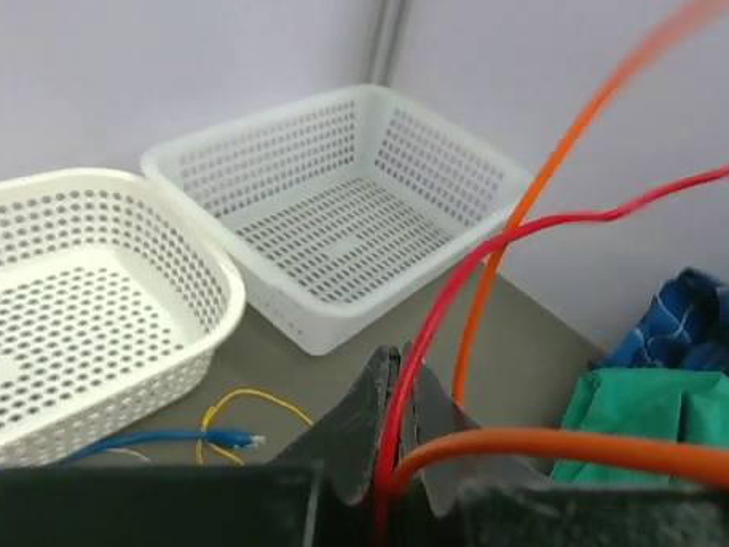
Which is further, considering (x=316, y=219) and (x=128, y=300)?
(x=316, y=219)

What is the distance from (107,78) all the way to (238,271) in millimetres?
204

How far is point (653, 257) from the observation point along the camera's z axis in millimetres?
625

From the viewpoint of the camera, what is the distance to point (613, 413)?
1.585ft

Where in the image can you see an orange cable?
(645,455)

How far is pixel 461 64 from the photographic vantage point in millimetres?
705

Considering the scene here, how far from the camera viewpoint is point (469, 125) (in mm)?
728

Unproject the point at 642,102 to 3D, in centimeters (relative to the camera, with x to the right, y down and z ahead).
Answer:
(26.4, -16.2, 57.9)

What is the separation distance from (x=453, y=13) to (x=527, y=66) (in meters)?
0.11

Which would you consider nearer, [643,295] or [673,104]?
[673,104]

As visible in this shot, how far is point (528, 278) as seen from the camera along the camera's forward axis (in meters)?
0.71

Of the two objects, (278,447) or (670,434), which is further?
(278,447)

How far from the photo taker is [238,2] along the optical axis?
60.0 cm

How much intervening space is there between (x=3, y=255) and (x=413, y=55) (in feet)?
1.60

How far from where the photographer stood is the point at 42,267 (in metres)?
0.58

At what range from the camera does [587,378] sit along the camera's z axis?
52.9cm

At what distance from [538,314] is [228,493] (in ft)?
2.21

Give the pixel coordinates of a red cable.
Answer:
(428,335)

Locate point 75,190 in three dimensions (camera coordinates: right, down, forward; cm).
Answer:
(-25.7, -7.4, 56.7)
